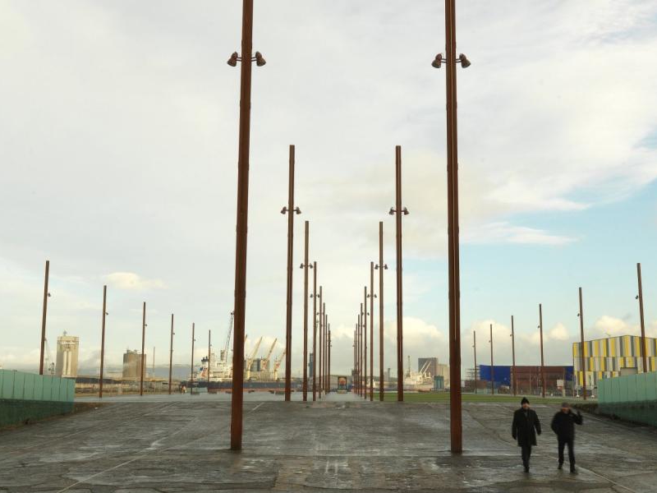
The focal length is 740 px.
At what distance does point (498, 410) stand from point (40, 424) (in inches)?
896

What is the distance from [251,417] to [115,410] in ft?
36.3

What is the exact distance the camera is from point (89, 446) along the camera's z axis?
82.0 feet

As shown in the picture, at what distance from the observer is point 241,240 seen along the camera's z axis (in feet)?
77.0

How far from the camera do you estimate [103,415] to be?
38665 millimetres

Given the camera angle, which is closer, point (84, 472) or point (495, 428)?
point (84, 472)

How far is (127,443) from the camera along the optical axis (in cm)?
2591

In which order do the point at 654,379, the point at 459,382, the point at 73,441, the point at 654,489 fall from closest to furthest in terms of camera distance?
the point at 654,489, the point at 459,382, the point at 73,441, the point at 654,379

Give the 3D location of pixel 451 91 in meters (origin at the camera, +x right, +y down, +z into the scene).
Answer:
(3.93, -4.96, 23.78)

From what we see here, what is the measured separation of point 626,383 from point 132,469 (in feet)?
88.5

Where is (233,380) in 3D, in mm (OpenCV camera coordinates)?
(-2930, 4150, 23059)

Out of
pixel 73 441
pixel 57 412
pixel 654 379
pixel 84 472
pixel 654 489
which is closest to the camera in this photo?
pixel 654 489

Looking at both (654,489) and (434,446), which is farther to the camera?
(434,446)

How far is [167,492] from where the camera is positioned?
15.0m

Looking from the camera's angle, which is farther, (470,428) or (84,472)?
(470,428)

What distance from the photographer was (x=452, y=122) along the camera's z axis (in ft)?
77.9

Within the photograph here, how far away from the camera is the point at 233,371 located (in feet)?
75.7

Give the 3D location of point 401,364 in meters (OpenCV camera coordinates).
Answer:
(4.45, 7.22, 45.54)

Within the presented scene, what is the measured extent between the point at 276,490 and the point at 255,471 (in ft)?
9.83

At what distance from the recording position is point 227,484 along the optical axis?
16110mm

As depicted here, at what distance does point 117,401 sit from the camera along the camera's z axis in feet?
172

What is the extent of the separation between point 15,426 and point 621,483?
2762 cm

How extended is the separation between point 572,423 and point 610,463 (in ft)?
10.2
